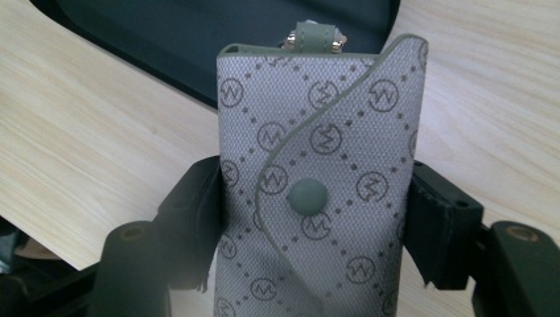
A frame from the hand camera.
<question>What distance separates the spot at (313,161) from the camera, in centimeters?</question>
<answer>7.7 centimeters.</answer>
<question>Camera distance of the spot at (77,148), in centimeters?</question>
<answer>The camera is 24.9 centimeters from the spot at (77,148).</answer>
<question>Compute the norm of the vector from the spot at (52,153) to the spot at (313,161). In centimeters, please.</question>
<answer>Approximately 27.8 centimeters.</answer>
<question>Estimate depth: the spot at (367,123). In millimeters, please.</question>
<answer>Its depth is about 74 millimeters.</answer>
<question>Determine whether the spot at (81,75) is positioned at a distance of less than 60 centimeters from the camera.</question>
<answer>yep</answer>
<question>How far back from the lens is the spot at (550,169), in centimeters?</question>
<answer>Maybe 17.7 centimeters.</answer>
